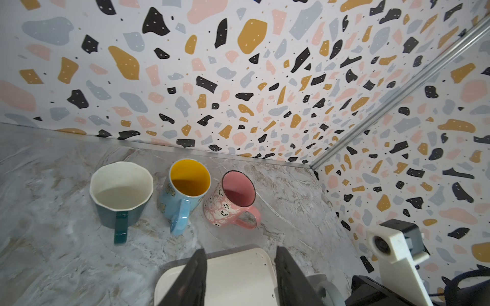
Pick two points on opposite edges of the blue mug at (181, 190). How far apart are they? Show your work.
Real size ≈ 12.8 cm
Opposite edges: (166, 217), (198, 162)
Apparent size = √((198 − 166)² + (217 − 162)²) = 64 px
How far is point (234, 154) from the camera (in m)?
0.65
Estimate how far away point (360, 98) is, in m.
0.62
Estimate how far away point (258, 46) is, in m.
0.38
